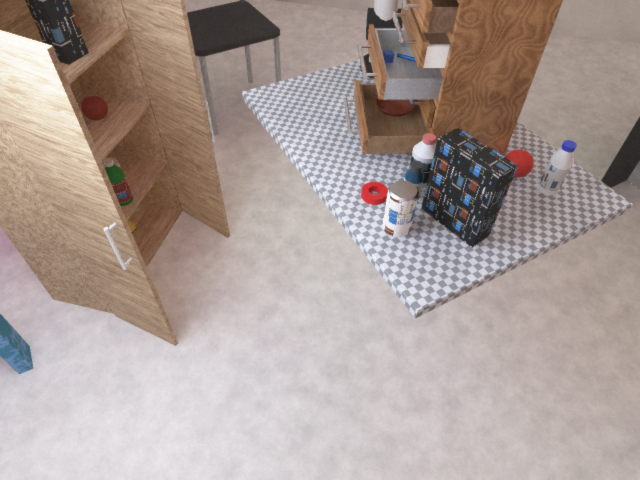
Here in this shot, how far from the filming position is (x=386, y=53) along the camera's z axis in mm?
1249

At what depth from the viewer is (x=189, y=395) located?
155.0cm

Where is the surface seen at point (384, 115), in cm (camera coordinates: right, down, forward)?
(18.8, -36.3, 138.8)

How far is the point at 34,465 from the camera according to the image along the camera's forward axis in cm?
140.3

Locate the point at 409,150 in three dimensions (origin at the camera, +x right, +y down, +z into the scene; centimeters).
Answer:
(23.9, -23.9, 127.1)

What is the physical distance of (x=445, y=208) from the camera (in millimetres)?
1090

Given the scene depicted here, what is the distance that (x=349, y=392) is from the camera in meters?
1.562

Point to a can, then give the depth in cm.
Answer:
(400, 208), 102.7 cm

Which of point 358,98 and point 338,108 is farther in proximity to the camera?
point 338,108

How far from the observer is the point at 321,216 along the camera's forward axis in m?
2.096

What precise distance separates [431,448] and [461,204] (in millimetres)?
821

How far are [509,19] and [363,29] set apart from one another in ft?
8.273

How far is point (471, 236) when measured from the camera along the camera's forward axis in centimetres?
106.3

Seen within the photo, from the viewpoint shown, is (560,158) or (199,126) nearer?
(560,158)

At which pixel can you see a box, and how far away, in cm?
(467, 186), 100.1 cm

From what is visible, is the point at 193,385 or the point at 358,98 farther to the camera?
the point at 193,385

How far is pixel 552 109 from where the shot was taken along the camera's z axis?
267.2 centimetres

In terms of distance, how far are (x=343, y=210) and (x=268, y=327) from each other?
72.8cm

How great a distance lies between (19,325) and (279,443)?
3.422 ft
